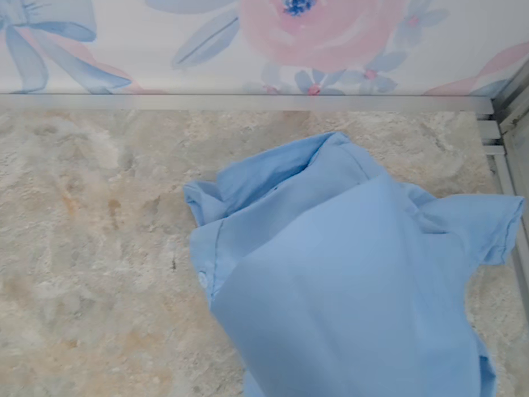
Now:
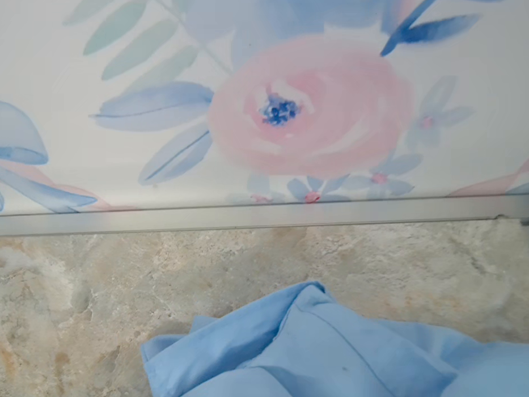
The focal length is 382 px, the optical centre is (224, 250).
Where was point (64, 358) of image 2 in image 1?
[116, 204]
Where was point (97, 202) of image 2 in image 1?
[131, 84]
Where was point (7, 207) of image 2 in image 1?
[49, 85]
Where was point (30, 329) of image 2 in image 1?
[85, 182]
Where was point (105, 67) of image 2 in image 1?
out of view
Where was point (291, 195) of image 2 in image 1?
[296, 87]
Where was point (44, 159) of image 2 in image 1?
[92, 37]
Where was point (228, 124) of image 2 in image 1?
[254, 12]
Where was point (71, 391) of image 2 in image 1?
[124, 227]
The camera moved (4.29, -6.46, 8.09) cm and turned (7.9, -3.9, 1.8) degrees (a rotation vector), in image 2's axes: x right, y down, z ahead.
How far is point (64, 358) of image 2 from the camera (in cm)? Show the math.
Match in image 1: (116, 204)
Lens distortion: small, but non-square pixels can throw off triangulation
Depth by eye ≈ 29.0 cm
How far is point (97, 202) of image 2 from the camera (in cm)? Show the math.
Match in image 1: (131, 84)
Lens distortion: small, but non-square pixels can throw off triangulation
Depth by eye ≈ 36.0 cm
